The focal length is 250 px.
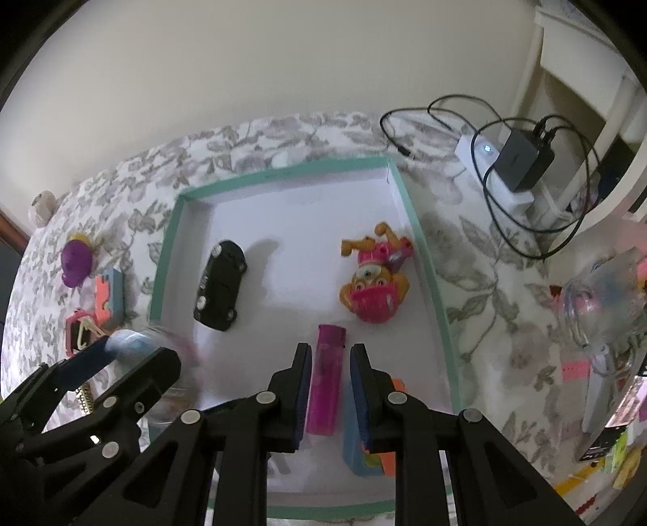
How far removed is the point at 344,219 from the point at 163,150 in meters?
0.377

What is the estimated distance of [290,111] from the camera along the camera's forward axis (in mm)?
335

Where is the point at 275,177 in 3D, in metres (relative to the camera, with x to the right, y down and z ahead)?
(-0.053, -0.108, 0.229)

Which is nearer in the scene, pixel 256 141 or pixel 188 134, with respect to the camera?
pixel 256 141

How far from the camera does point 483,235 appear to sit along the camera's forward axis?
21.2 centimetres

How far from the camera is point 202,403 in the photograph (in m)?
0.167

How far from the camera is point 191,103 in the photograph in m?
0.301

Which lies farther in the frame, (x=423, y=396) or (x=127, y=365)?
(x=423, y=396)

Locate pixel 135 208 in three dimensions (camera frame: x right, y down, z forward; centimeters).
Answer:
(-28.1, -11.1, 27.0)

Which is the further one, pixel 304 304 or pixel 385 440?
pixel 304 304

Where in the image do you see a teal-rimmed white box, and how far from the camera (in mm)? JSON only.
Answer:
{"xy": [404, 198], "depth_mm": 202}

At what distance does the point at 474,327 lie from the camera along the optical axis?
179 mm

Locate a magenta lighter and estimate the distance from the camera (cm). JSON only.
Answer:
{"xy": [326, 380], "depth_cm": 16.1}

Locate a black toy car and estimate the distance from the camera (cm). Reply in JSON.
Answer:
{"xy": [220, 285], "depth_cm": 18.0}

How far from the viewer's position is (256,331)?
0.189m

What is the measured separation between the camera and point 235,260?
19.6 cm

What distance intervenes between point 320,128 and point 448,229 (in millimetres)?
221

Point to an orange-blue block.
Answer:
(368, 453)

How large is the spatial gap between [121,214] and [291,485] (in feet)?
1.341

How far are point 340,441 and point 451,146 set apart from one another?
357mm

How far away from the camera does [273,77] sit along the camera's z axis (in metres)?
0.281
